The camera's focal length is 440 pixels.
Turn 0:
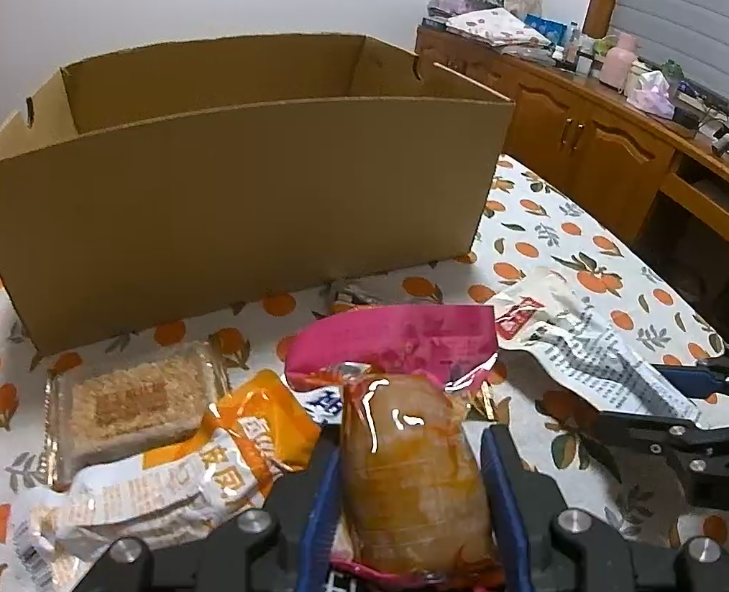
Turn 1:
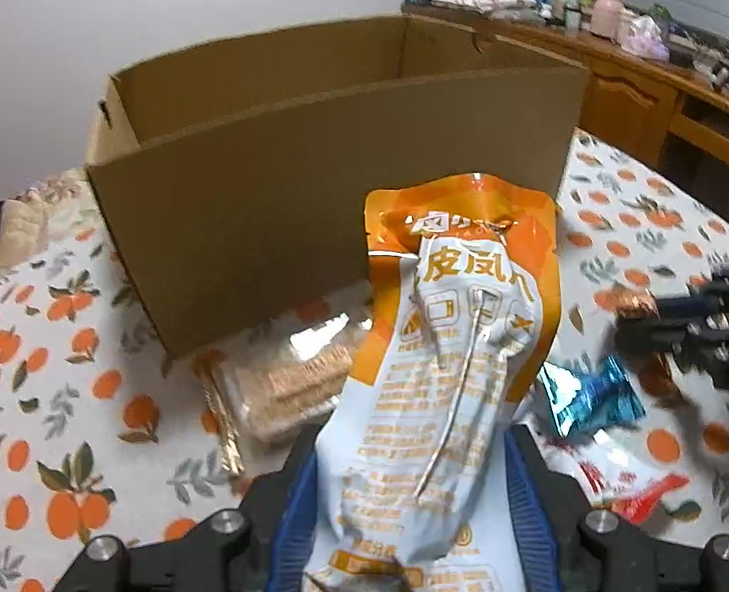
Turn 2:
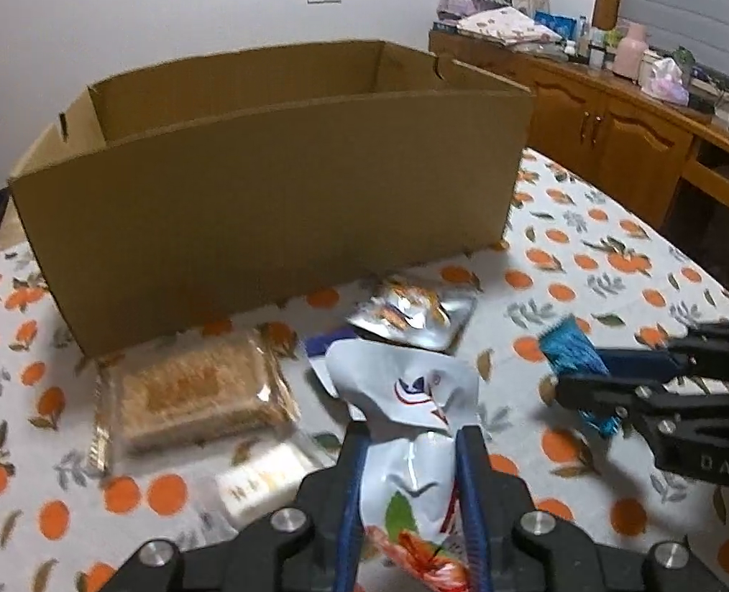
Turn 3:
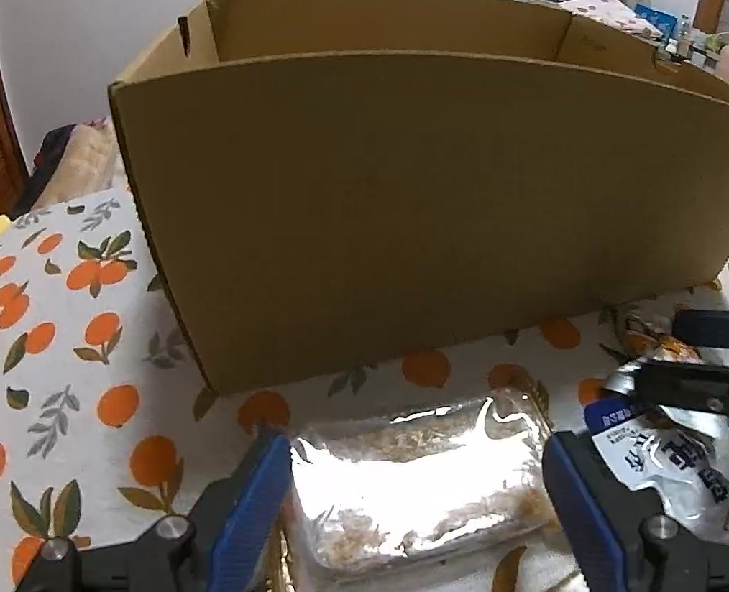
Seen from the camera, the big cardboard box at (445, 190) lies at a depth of 0.125 m.
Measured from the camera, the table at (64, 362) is 0.177 m away.
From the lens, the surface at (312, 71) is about 0.090 m away.
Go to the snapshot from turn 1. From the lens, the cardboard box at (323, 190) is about 0.218 m away.
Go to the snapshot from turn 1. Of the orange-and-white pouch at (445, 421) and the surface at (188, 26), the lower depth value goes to the orange-and-white pouch at (445, 421).
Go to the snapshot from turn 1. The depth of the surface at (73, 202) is 0.970 m.
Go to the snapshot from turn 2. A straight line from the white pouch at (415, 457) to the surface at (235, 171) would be 0.164 m long.
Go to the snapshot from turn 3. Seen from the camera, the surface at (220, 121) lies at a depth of 0.093 m.
